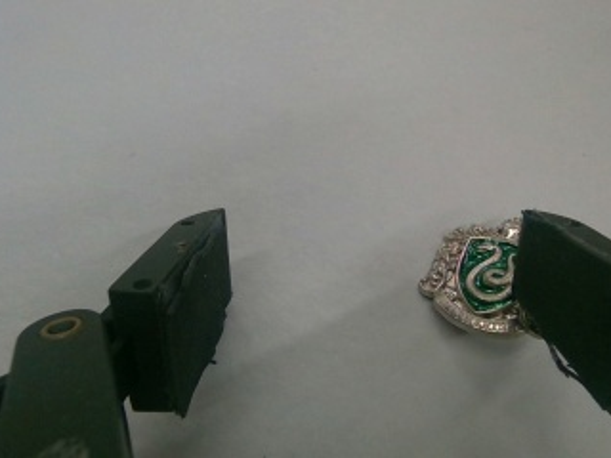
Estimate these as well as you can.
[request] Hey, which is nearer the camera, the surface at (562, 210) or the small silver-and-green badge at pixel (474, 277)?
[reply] small silver-and-green badge at pixel (474, 277)
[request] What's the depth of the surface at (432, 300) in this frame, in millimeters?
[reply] 111
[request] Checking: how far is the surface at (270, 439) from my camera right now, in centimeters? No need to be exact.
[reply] 9
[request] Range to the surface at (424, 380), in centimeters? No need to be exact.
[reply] 10
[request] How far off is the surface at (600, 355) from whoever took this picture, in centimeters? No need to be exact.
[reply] 7
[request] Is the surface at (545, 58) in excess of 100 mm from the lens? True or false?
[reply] true
